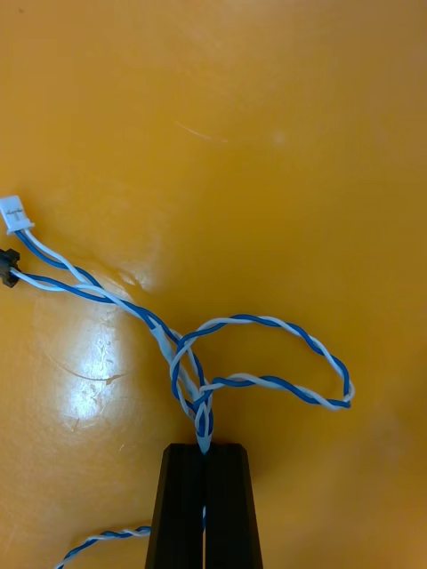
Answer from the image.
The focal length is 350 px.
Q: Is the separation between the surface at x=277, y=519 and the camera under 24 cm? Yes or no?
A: Yes.
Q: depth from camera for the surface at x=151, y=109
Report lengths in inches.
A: 2.9
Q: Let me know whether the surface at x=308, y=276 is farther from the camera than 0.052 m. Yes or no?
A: Yes.
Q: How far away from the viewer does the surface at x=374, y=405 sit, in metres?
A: 0.090
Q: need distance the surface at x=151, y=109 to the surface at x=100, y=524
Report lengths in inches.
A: 4.9
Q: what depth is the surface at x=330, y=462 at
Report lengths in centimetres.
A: 9.7
